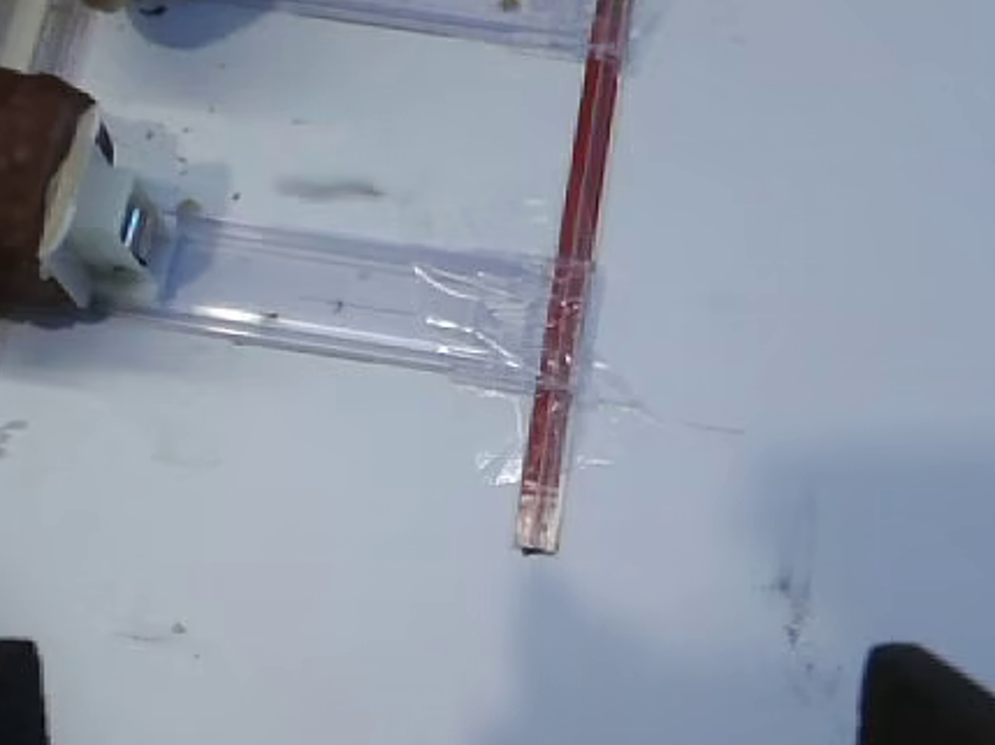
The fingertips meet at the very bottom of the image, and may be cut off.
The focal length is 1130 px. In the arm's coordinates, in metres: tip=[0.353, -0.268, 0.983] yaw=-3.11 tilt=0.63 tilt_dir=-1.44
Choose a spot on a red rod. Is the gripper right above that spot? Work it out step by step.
Red rod: pixel (576, 242)
Spot straight below the gripper: (498, 716)
Error right in the image ≈ 0.024 m
Error up in the image ≈ 0.136 m
Image right, in the arm's axes = (cos(yaw), sin(yaw)) = (cos(-3.11), sin(-3.11)) = (-1.000, -0.032)
Image up, in the arm's axes = (-sin(yaw), cos(yaw)) = (0.032, -1.000)
Move = error right × image right + error up × image up = 0.024 × (-1.000, -0.032) + 0.136 × (0.032, -1.000) = (-0.020, -0.137) m
Goal = tip + move = (0.353, -0.268) + (-0.020, -0.137) = (0.333, -0.405) m
Length of the move = √((-0.020)² + (-0.137)²) = 0.138 m
Lined up (within 0.02 m)? 0.138 ≥ 0.02, so no
